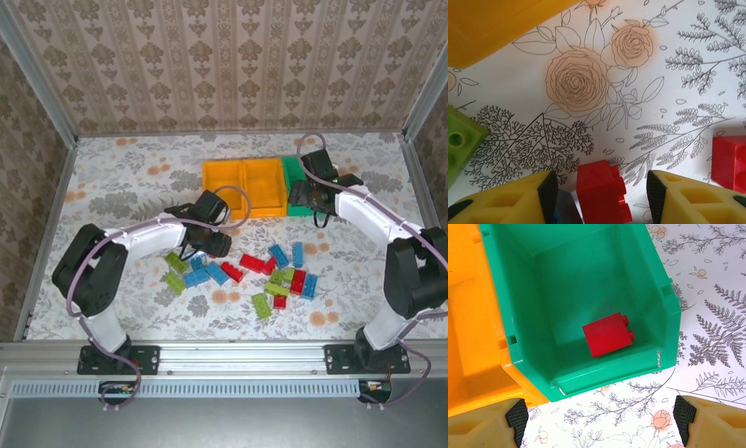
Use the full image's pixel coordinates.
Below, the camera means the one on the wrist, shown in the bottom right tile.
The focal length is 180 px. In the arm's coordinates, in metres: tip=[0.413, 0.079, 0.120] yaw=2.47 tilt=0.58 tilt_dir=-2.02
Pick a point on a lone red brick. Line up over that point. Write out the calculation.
Lone red brick: at (607, 335)
Spot straight below the gripper: (611, 384)
Gap right in the image ≈ -0.002 m
Gap up in the image ≈ 0.046 m
Image right, in the arm's axes = (cos(yaw), sin(yaw)) = (cos(2.47), sin(2.47)) = (-0.783, 0.622)
Image up, in the arm's axes = (-sin(yaw), cos(yaw)) = (-0.622, -0.783)
Move = gap right × image right + gap up × image up = -0.002 × (-0.783, 0.622) + 0.046 × (-0.622, -0.783) = (-0.027, -0.037) m
Goal = tip + move = (0.413, 0.079) + (-0.027, -0.037) = (0.386, 0.042) m
Distance to move = √((-0.027)² + (-0.037)²) = 0.046 m
Already lined up (within 0.02 m)? 0.046 ≥ 0.02, so no
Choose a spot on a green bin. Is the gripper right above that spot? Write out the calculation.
Green bin: at (666, 317)
Spot straight below the gripper: (611, 384)
Gap right in the image ≈ 0.042 m
Gap up in the image ≈ 0.051 m
Image right, in the arm's axes = (cos(yaw), sin(yaw)) = (cos(2.47), sin(2.47)) = (-0.783, 0.622)
Image up, in the arm's axes = (-sin(yaw), cos(yaw)) = (-0.622, -0.783)
Move = gap right × image right + gap up × image up = 0.042 × (-0.783, 0.622) + 0.051 × (-0.622, -0.783) = (-0.065, -0.014) m
Goal = tip + move = (0.413, 0.079) + (-0.065, -0.014) = (0.348, 0.065) m
Distance to move = √((-0.065)² + (-0.014)²) = 0.066 m
Lined up (within 0.02 m)? 0.066 ≥ 0.02, so no
